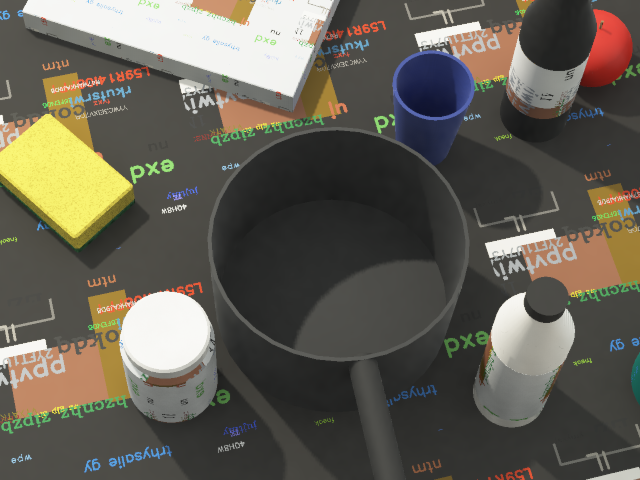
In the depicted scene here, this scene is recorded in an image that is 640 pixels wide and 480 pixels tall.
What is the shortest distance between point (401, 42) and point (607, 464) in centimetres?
42.6

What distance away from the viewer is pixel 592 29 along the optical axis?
123.9 cm

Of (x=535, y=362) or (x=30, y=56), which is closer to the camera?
(x=535, y=362)

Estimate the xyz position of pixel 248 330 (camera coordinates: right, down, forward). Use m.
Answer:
(-0.053, 0.067, 1.156)

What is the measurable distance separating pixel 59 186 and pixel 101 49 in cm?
15.7

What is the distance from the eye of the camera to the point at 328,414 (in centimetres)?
124.3

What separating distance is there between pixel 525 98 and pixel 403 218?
0.473 ft

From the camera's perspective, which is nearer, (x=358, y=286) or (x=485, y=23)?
(x=358, y=286)

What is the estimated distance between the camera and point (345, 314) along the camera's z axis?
4.195 ft

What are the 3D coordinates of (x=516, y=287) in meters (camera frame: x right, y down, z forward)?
(0.164, 0.040, 1.299)

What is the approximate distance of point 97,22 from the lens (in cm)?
137.2

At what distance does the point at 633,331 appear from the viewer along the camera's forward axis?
50.59 inches

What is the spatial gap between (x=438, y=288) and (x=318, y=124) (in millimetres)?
188

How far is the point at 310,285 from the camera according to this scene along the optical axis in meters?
1.289

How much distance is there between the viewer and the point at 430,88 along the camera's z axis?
4.349 feet

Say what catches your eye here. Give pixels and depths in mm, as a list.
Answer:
- jar (169,357): 1146 mm
- cup (431,96): 1334 mm

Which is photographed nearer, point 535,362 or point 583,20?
point 535,362

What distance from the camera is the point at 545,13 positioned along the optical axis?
4.013 ft
